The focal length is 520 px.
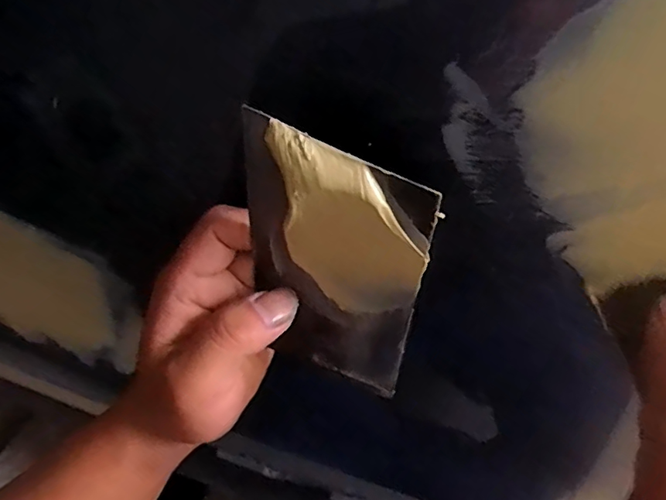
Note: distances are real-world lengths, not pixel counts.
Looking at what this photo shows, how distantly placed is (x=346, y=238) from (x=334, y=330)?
2.41 inches

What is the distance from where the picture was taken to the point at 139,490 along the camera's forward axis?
254mm

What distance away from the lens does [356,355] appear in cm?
24.5

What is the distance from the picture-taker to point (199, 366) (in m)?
0.208

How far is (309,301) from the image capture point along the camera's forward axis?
0.234m

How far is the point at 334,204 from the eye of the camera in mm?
184

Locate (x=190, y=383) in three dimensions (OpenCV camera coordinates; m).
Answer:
(-0.057, 0.053, 0.209)

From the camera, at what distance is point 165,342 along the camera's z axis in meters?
0.223

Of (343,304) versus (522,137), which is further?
(343,304)

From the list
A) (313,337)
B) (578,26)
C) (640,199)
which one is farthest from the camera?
(313,337)

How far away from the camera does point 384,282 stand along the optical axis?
0.205 m

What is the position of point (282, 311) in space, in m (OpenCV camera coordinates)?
(-0.022, 0.027, 0.227)

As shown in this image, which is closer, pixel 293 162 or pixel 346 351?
pixel 293 162

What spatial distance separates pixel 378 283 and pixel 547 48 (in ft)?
0.328

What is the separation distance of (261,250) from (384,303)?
5.8 cm

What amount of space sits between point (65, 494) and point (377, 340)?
162 millimetres

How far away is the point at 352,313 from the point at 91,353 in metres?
0.250

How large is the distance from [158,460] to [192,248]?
10.8 centimetres

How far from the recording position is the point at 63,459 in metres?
0.250

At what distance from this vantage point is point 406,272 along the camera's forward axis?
195 mm

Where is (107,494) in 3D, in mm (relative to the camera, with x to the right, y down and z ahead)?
(-107, 115, 247)

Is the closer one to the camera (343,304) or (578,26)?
(578,26)

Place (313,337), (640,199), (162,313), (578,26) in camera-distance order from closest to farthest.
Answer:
(578,26), (640,199), (162,313), (313,337)
